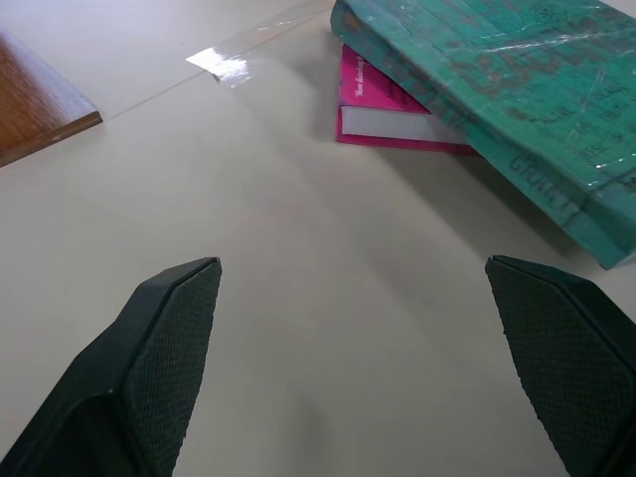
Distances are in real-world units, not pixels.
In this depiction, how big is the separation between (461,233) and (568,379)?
0.152 metres

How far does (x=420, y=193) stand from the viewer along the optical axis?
0.231 meters

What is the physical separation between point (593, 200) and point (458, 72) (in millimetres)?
96

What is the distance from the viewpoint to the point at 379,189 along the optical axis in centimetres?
23.1

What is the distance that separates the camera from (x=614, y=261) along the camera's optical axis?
0.155 meters

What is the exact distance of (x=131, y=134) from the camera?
0.808 ft

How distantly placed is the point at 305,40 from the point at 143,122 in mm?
154

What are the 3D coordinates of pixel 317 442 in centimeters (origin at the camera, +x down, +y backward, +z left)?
(7.4, -14.3, 0.0)

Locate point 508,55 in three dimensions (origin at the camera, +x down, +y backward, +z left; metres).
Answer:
(-0.106, -0.221, -0.109)

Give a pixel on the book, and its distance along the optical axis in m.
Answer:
(517, 110), 0.190 m

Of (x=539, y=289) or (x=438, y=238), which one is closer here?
(x=539, y=289)

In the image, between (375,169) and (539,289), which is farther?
(375,169)

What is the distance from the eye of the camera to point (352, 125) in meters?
0.250

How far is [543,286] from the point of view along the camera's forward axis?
0.077 meters

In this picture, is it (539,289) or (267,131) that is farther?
(267,131)

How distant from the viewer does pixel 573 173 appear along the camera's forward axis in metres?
0.164

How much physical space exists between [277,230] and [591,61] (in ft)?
0.668

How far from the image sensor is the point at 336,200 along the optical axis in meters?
0.224
